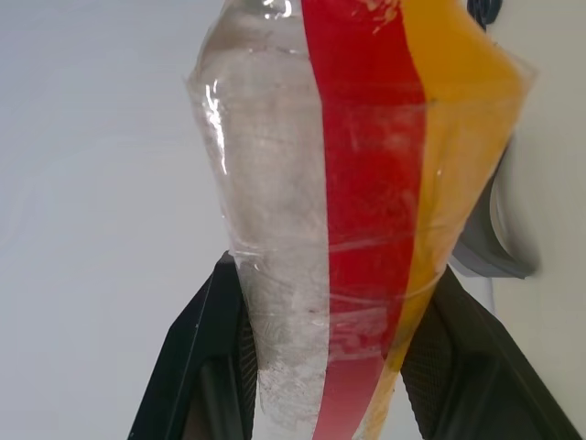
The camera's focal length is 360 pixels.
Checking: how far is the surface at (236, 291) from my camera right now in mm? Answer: About 69 millimeters
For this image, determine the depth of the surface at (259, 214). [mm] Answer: About 61 millimeters
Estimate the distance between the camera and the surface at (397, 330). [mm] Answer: About 65 millimeters
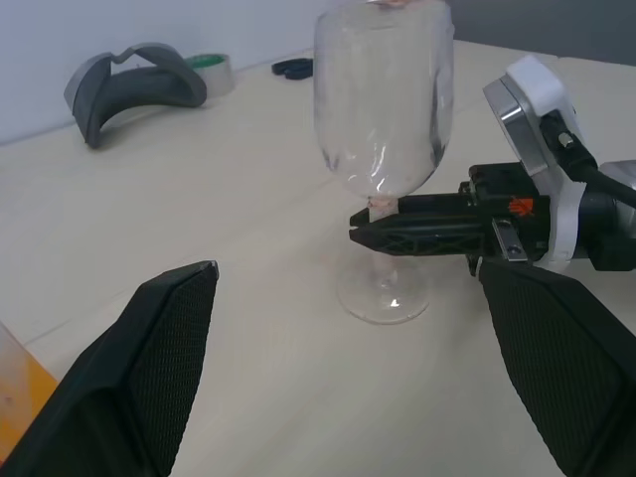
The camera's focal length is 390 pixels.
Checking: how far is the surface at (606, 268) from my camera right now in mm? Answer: About 203 millimeters
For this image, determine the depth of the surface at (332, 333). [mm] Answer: About 249 millimeters
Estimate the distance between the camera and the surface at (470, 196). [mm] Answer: About 229 millimeters
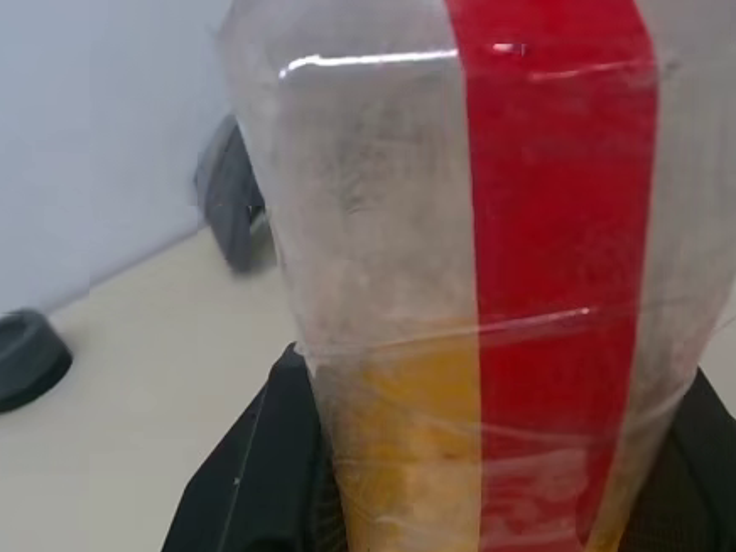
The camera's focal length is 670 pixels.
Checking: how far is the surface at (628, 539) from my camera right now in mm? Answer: About 68 millimeters
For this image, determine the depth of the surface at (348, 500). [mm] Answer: About 68 millimeters
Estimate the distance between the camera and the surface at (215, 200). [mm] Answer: About 470 millimeters
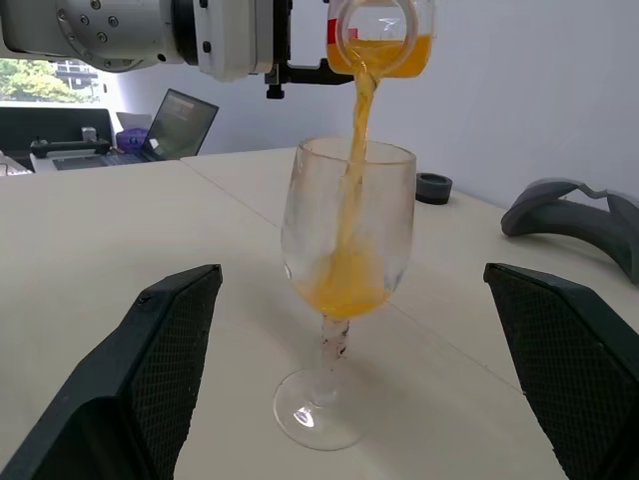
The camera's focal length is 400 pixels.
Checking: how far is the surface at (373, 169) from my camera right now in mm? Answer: About 167 millimeters
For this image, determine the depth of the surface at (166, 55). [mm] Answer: About 244 millimeters
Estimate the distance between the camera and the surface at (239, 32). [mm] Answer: About 210 millimeters
